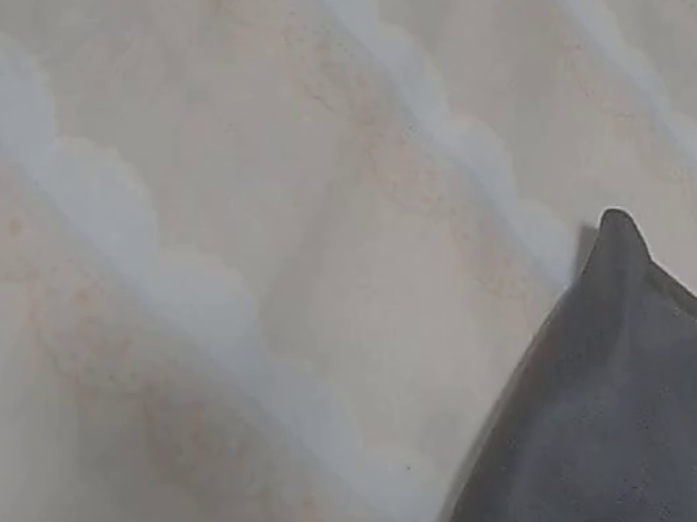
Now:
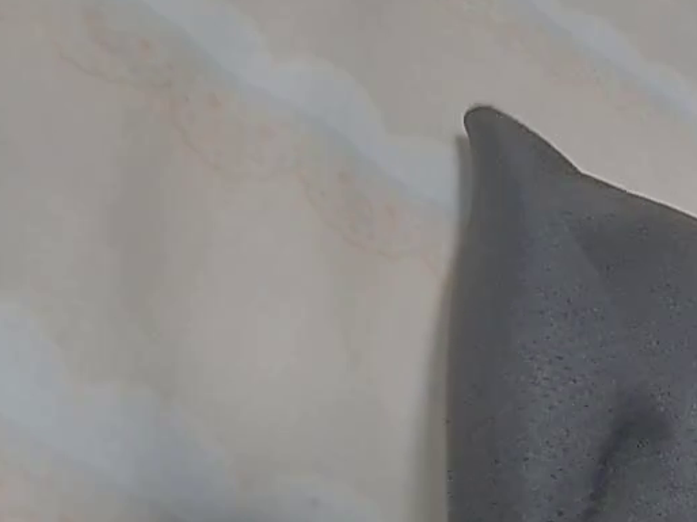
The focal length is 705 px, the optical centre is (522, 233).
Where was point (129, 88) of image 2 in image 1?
[341, 115]
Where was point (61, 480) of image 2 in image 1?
[246, 415]
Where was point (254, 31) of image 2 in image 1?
[438, 85]
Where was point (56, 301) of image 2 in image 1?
[264, 279]
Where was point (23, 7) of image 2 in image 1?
[268, 19]
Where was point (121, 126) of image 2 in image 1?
[331, 147]
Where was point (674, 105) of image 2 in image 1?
out of view
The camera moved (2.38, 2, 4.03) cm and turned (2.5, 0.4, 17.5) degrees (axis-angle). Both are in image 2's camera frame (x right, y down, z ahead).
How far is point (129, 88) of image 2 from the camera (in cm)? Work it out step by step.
Same point in image 1: (341, 115)
Lens distortion: too large to triangulate
Depth by eye ≈ 11.6 cm
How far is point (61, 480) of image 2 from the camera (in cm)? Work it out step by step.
Same point in image 1: (246, 415)
Lens distortion: too large to triangulate
Depth by eye ≈ 8.3 cm
